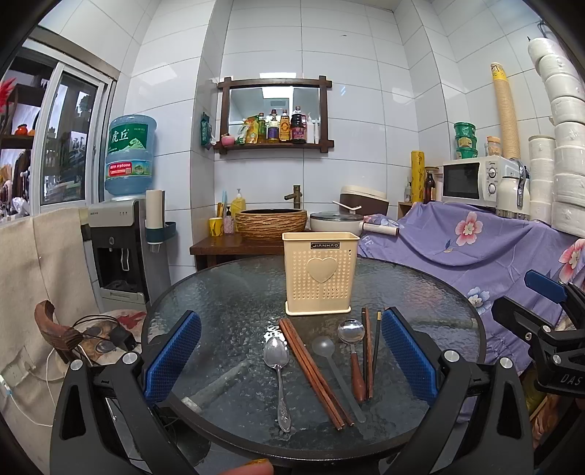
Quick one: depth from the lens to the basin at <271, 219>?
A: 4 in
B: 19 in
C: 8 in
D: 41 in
D
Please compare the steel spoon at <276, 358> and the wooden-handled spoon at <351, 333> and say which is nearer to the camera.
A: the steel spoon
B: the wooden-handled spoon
A
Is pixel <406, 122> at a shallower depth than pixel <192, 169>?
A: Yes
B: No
B
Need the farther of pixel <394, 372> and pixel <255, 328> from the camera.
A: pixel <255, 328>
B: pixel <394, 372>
A
